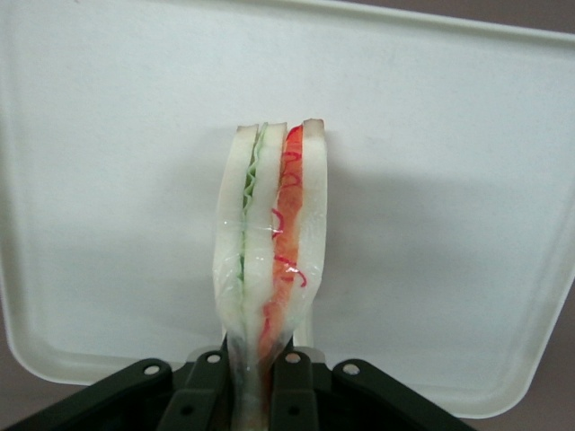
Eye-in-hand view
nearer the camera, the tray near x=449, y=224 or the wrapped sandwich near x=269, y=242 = wrapped sandwich
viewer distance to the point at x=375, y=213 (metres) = 0.227
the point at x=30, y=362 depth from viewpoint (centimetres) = 25.1
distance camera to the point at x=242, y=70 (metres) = 0.201
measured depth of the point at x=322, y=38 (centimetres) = 19.5
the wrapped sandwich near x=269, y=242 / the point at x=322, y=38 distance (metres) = 0.125
